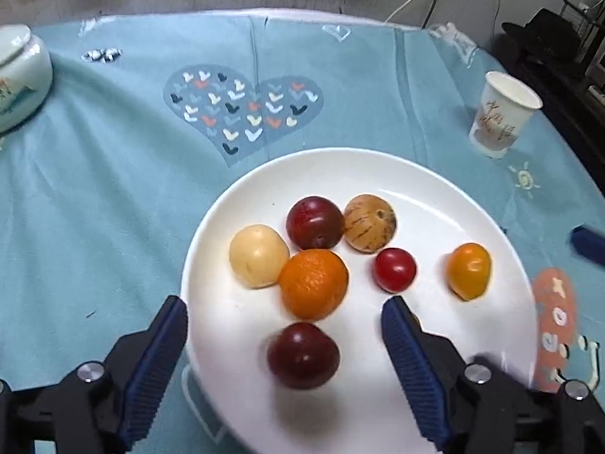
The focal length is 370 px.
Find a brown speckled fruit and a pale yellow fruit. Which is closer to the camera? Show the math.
Brown speckled fruit: pixel (371, 223), depth ≈ 24.8 cm
Pale yellow fruit: pixel (258, 256), depth ≈ 22.2 cm
Depths: 22.2 < 24.8
Answer: pale yellow fruit
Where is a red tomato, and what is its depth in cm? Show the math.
Position in the image: (394, 269)
Opposite edges: (377, 286), (409, 254)
Span in pixels = √((409 - 377)² + (286 - 254)²) = 45 px
Actual span ≈ 3.1 cm
Distance = focal length × actual span / span in pixels = 370 × 3.1 / 45 = 25.5 cm
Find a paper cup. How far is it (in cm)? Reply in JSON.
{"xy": [503, 113], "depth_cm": 33.0}
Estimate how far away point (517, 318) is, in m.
0.23
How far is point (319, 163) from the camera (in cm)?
29.0
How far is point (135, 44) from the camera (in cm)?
40.4
